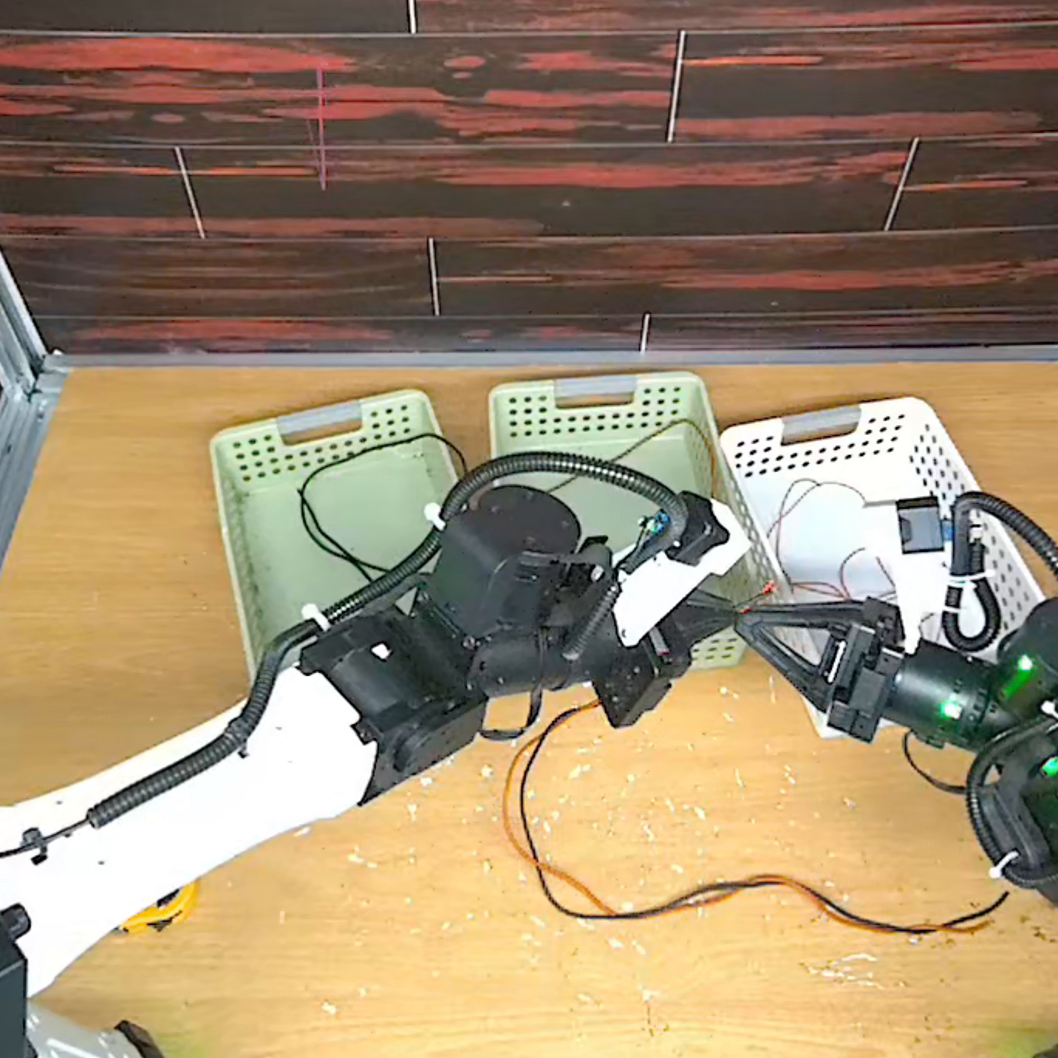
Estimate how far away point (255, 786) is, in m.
0.506
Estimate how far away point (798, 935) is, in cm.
85.5
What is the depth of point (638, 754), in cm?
94.7
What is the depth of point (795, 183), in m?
1.059
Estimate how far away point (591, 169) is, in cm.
105.0
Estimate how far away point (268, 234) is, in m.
1.116
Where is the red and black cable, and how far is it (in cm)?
(679, 419), 111.8 cm
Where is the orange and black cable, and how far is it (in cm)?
(981, 914), 85.7 cm
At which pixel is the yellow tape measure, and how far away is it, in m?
(172, 905), 0.849 m
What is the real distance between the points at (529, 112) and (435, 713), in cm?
61.9
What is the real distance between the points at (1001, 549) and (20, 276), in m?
0.989
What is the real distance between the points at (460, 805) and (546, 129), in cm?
58.9
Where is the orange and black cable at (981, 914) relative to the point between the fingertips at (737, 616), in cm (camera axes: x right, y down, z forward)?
20.7, 24.0, 11.1
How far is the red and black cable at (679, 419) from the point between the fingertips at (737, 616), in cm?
39.9
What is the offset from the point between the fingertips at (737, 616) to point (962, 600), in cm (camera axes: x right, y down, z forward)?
13.0, -1.6, -4.6
